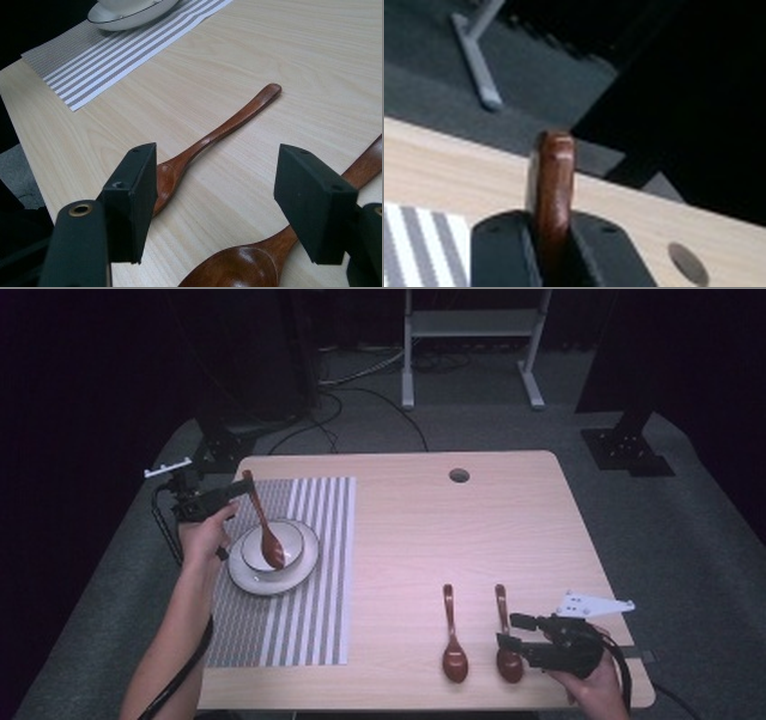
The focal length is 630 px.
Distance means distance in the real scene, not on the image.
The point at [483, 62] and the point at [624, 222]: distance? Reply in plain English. Between the point at [483, 62] and the point at [624, 222], the distance is 1.70 meters.
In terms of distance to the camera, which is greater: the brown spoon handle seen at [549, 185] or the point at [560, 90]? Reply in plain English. Comparing the point at [560, 90] and the brown spoon handle seen at [549, 185], the more distant object is the point at [560, 90].
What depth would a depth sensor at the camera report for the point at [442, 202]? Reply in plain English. In camera coordinates, the point at [442, 202] has a depth of 0.40 meters.
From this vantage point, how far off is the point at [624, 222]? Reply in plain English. The point at [624, 222] appears at a camera distance of 0.55 meters.
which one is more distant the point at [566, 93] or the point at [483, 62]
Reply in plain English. Between the point at [483, 62] and the point at [566, 93], the one that lies farther from the camera is the point at [566, 93].
